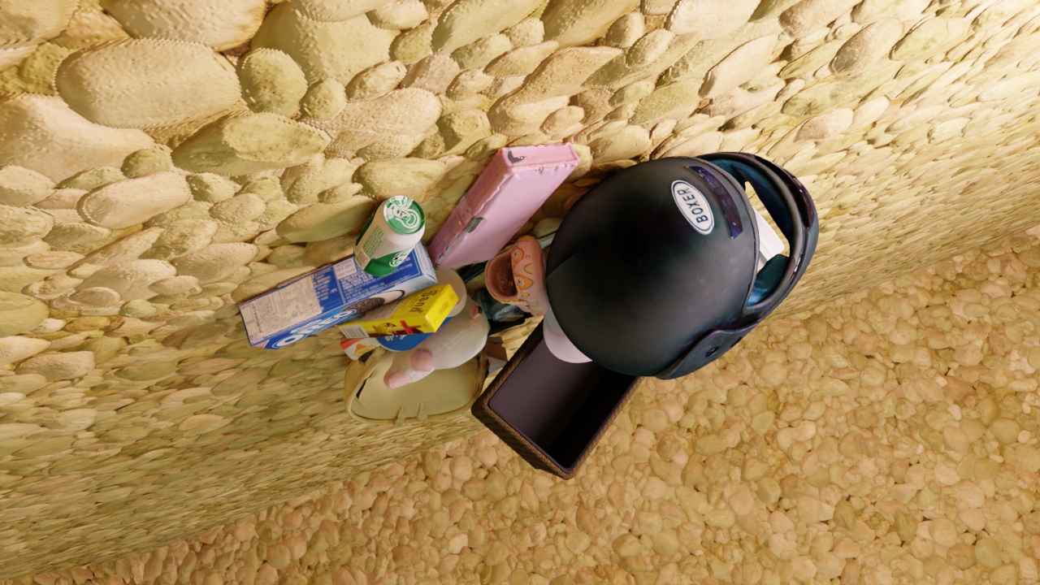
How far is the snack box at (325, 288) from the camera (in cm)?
87.0
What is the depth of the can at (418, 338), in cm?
98.8
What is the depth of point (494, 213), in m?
0.81
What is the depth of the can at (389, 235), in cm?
76.9
